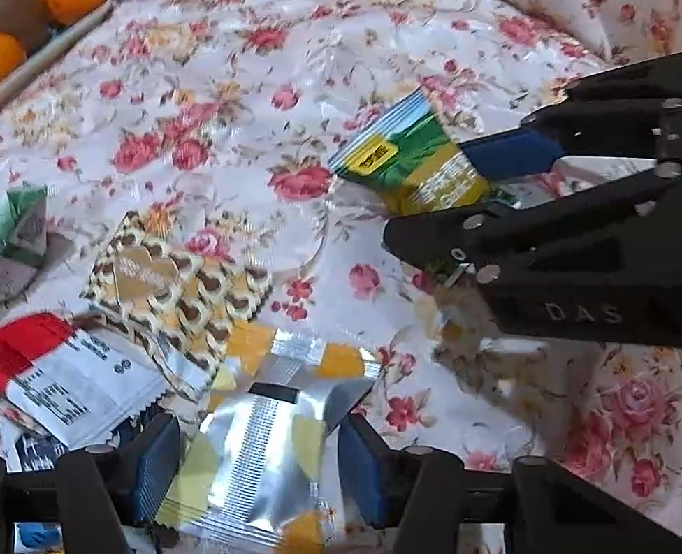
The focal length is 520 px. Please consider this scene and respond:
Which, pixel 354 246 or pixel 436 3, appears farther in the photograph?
pixel 436 3

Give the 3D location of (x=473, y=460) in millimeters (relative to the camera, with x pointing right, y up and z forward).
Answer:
(45, -58, 159)

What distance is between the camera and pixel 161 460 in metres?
0.12

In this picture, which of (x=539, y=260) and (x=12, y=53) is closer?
(x=539, y=260)

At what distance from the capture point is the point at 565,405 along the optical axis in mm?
176

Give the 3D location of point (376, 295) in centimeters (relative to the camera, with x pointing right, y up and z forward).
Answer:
(1.3, -0.7, 19.3)

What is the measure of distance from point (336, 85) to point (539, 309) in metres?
0.17

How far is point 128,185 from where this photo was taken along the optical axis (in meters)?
0.22

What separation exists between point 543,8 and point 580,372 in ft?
0.72

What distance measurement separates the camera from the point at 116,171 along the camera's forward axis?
0.23m

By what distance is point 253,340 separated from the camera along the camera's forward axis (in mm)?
175

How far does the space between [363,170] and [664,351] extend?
15.6 cm

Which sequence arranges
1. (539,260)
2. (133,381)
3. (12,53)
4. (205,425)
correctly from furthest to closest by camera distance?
1. (12,53)
2. (133,381)
3. (205,425)
4. (539,260)

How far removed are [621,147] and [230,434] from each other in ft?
0.54

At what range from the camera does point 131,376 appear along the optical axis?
0.17 metres

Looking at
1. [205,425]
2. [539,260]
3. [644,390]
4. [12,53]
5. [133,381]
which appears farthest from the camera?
[12,53]

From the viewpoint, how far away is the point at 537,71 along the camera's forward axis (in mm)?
258

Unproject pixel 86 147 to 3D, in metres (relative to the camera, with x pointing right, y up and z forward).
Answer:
(-0.129, 0.069, 0.241)

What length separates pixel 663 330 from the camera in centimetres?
10.0

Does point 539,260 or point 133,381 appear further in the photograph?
point 133,381

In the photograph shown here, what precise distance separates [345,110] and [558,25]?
6.30 inches

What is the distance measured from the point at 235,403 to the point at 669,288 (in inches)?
4.84

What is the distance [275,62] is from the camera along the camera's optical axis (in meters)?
0.27
